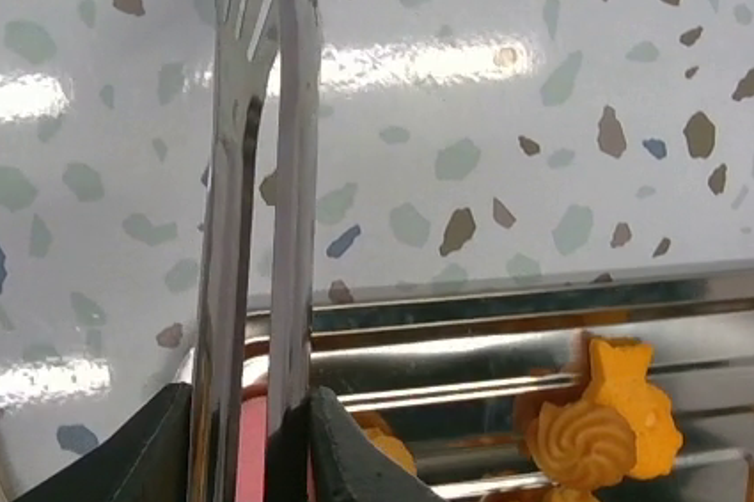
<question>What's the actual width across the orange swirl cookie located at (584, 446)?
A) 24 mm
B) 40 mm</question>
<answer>B</answer>
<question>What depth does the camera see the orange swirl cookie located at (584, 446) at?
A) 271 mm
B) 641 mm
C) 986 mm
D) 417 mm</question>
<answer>A</answer>
